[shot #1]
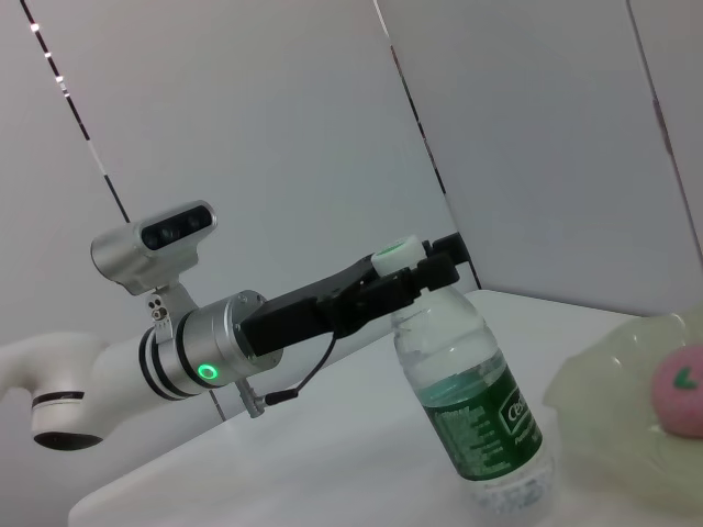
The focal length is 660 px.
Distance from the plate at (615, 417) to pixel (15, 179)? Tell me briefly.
I'd say 669 millimeters.

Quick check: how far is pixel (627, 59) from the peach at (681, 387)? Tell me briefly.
~273 millimeters

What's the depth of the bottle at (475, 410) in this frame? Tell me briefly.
I'd say 426 millimeters.

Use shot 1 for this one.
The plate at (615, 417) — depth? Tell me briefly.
Estimated at 493 millimeters.

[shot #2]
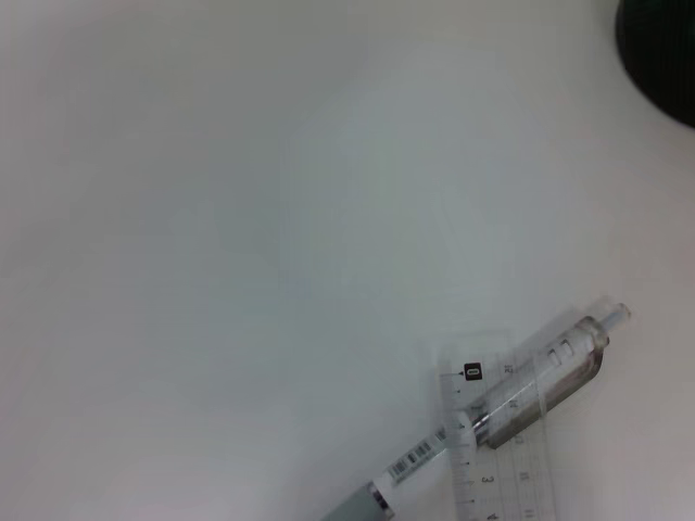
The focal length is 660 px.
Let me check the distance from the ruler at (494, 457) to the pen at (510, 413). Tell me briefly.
It's about 14 millimeters.

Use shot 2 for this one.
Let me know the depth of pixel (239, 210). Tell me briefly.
About 221 millimeters from the camera.

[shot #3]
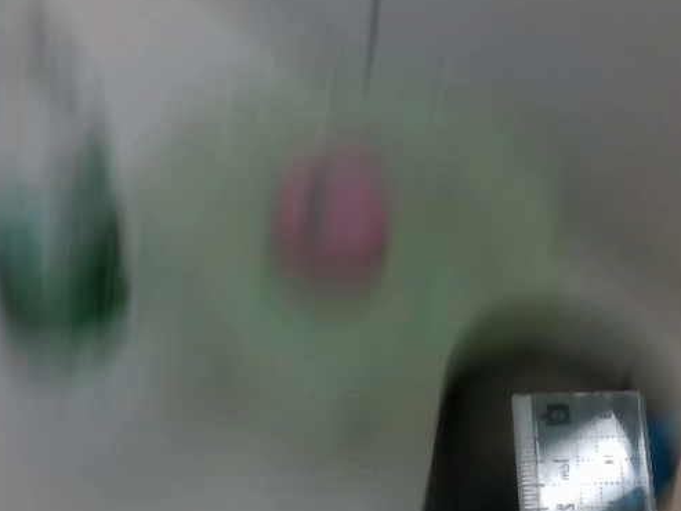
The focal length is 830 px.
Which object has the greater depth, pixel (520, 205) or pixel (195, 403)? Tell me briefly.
Pixel (520, 205) is farther.

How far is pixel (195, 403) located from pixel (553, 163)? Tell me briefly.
approx 255 millimeters

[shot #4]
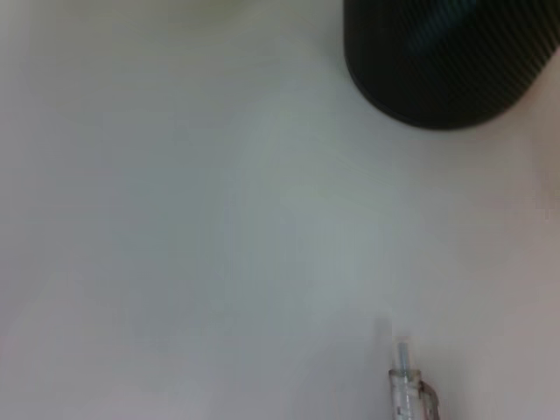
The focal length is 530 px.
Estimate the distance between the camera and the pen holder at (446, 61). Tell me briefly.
It's about 172 millimeters away.

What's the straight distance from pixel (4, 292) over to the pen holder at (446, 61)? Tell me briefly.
It comes to 189 millimeters.

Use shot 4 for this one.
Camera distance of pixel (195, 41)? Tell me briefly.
The camera is 229 millimeters from pixel (195, 41).

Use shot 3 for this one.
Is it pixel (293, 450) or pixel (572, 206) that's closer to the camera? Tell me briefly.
Pixel (293, 450) is nearer the lens.

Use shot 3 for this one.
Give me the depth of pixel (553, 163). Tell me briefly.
Pixel (553, 163) sits about 501 millimeters away.

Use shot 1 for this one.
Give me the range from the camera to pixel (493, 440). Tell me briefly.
432 millimeters from the camera.

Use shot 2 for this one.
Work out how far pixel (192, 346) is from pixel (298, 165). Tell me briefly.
Around 70 millimeters, point to point.

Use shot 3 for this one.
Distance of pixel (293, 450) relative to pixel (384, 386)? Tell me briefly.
About 56 millimeters.

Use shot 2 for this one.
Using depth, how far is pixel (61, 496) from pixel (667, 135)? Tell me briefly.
Estimated: 227 millimeters.

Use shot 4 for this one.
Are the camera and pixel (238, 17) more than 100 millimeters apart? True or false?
true

